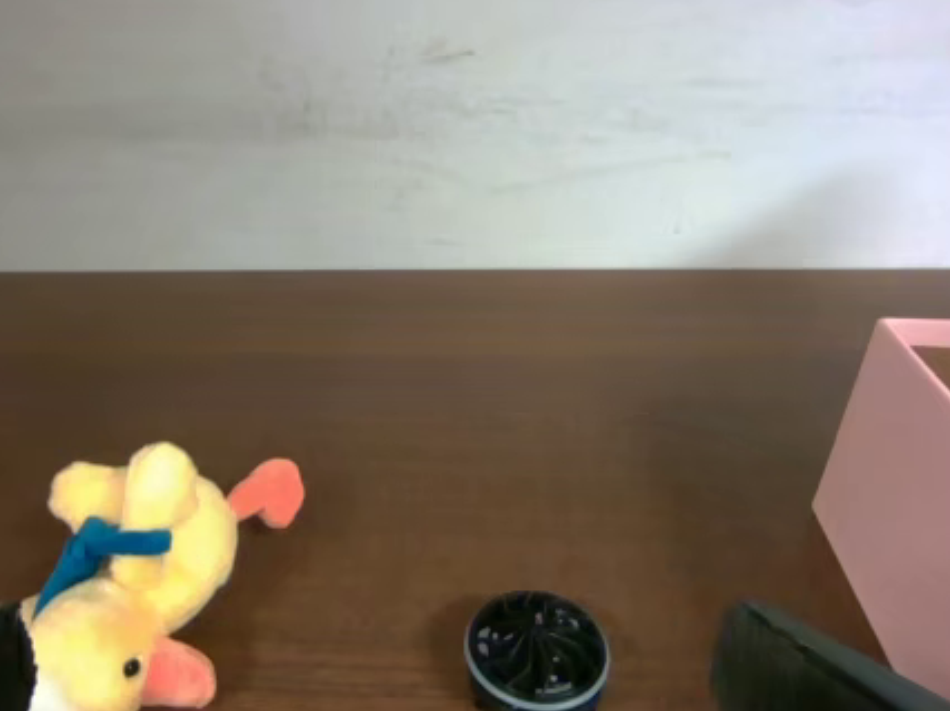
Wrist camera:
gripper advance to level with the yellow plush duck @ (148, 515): 0.16 m
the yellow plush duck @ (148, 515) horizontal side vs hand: left
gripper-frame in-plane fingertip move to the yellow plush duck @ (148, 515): left by 0.09 m / down by 0.09 m
